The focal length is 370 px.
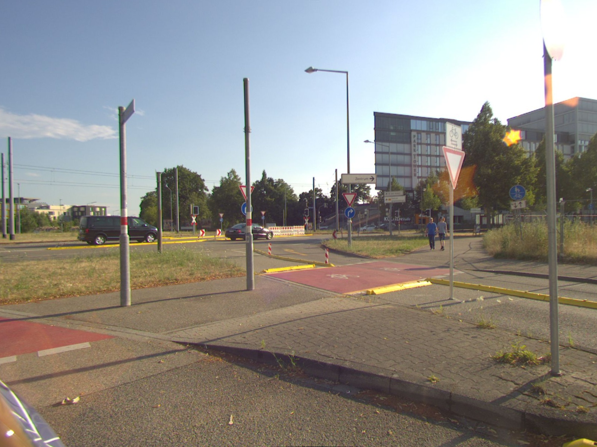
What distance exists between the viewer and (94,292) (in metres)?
8.48

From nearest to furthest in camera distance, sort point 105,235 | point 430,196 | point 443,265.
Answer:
point 443,265 → point 105,235 → point 430,196

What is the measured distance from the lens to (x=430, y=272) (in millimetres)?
10618

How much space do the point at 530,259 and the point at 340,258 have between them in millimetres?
7214

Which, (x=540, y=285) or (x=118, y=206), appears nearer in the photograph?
(x=118, y=206)

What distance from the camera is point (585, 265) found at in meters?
10.6

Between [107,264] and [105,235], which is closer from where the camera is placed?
[107,264]

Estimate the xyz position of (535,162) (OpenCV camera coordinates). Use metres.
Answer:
(25.11, -6.29, 38.21)

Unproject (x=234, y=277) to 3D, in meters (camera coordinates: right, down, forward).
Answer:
(-1.73, 1.44, 10.19)

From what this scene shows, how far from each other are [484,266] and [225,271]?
819cm

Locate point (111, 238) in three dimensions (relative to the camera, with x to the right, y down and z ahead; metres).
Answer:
(-12.94, 0.99, 26.50)

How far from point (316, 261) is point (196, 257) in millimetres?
4767

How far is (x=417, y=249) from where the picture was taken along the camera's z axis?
21.0 meters

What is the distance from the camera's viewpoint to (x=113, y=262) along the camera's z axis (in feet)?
45.7

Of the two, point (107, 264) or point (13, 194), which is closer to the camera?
point (107, 264)

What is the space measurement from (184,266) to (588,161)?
2223 inches

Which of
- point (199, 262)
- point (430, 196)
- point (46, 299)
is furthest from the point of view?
point (430, 196)

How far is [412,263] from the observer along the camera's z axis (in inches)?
537

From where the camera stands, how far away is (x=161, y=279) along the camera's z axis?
31.3 feet

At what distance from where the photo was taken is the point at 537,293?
6.83 meters

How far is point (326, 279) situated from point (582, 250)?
8.92m

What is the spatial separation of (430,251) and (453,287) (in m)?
11.4

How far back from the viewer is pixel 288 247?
24.1m
